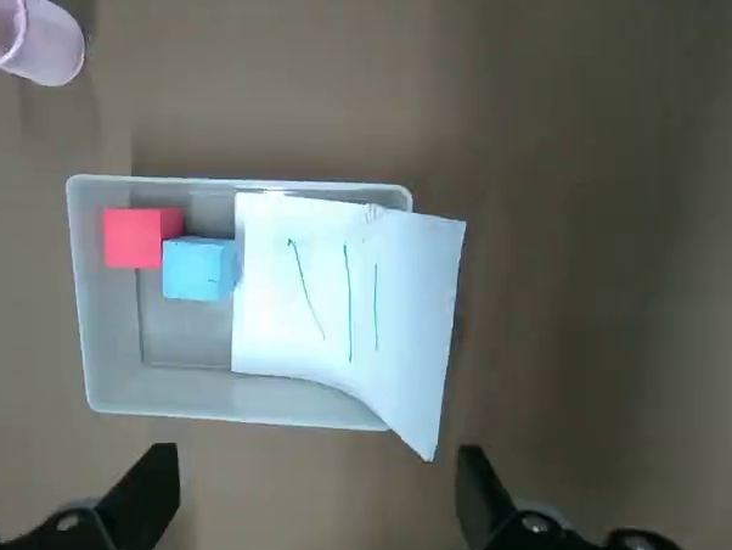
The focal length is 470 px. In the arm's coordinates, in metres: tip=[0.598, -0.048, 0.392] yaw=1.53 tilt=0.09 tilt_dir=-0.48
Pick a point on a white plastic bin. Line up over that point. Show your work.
White plastic bin: at (227, 408)
Where the gripper would land: (356, 272)
Error right in the image ≈ -0.133 m
Error up in the image ≈ -0.133 m
Image right, in the arm's axes = (cos(yaw), sin(yaw)) = (cos(1.53), sin(1.53)) = (0.041, 0.999)
Image up, in the arm's axes = (-sin(yaw), cos(yaw)) = (-0.999, 0.041)
Move = error right · image right + error up · image up = -0.133 · (0.041, 0.999) + (-0.133) · (-0.999, 0.041) = (0.127, -0.138) m
Goal = tip + move = (0.598, -0.048) + (0.127, -0.138) = (0.725, -0.186) m
Distance to move = √(0.127² + (-0.138)²) = 0.188 m
Lined up already (within 0.02 m)? 0.188 ≥ 0.02, so no
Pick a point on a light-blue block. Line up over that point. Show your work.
Light-blue block: at (200, 269)
Where the gripper would land: (356, 272)
Error right in the image ≈ -0.160 m
Error up in the image ≈ 0.012 m
Image right, in the arm's axes = (cos(yaw), sin(yaw)) = (cos(1.53), sin(1.53)) = (0.041, 0.999)
Image up, in the arm's axes = (-sin(yaw), cos(yaw)) = (-0.999, 0.041)
Move = error right · image right + error up · image up = -0.160 · (0.041, 0.999) + 0.012 · (-0.999, 0.041) = (-0.019, -0.159) m
Goal = tip + move = (0.598, -0.048) + (-0.019, -0.159) = (0.579, -0.207) m
Distance to move = √((-0.019)² + (-0.159)²) = 0.160 m
Lined up already (within 0.02 m)? 0.160 ≥ 0.02, so no
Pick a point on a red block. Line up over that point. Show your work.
Red block: at (142, 237)
Where the gripper would land: (356, 272)
Error right in the image ≈ -0.216 m
Error up in the image ≈ 0.045 m
Image right, in the arm's axes = (cos(yaw), sin(yaw)) = (cos(1.53), sin(1.53)) = (0.041, 0.999)
Image up, in the arm's axes = (-sin(yaw), cos(yaw)) = (-0.999, 0.041)
Move = error right · image right + error up · image up = -0.216 · (0.041, 0.999) + 0.045 · (-0.999, 0.041) = (-0.054, -0.214) m
Goal = tip + move = (0.598, -0.048) + (-0.054, -0.214) = (0.544, -0.262) m
Distance to move = √((-0.054)² + (-0.214)²) = 0.221 m
Lined up already (within 0.02 m)? 0.221 ≥ 0.02, so no
